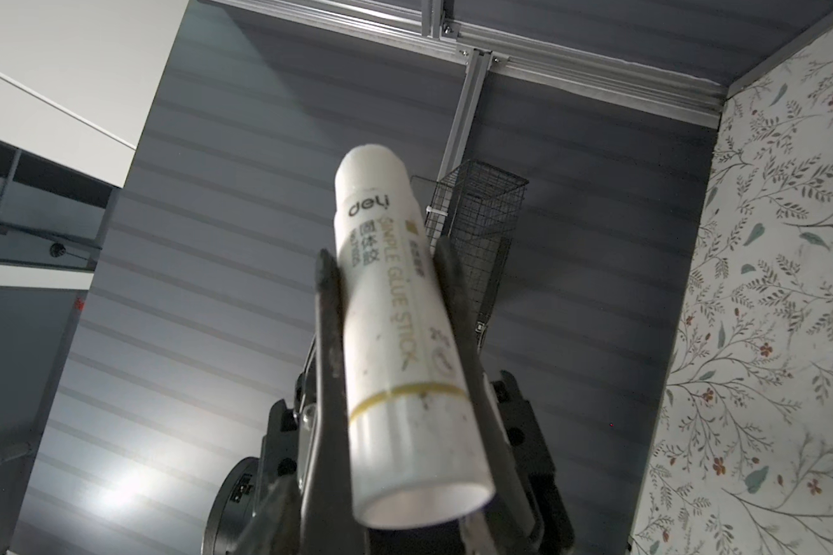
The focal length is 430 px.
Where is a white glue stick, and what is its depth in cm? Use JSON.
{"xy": [419, 471], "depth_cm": 7.0}
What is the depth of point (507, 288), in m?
0.70
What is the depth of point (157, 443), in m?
0.72
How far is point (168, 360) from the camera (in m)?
0.74
